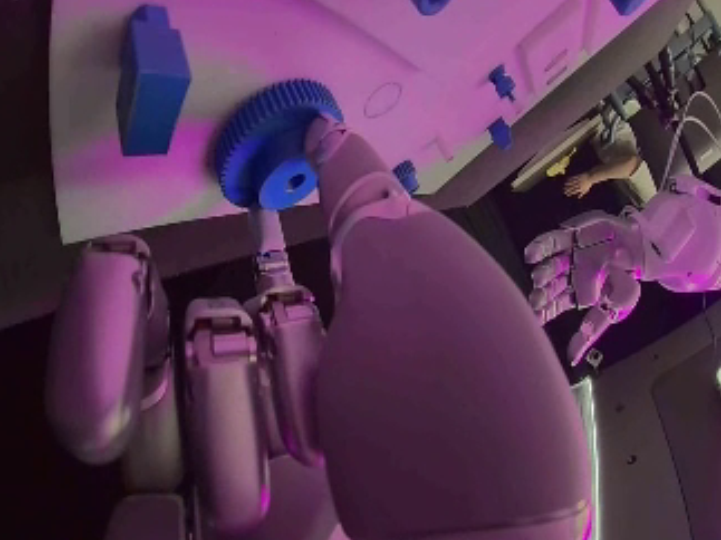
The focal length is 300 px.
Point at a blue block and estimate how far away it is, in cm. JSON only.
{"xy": [157, 79], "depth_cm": 4.9}
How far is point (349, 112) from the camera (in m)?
0.144
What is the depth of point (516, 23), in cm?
13.7
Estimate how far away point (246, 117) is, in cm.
10.0
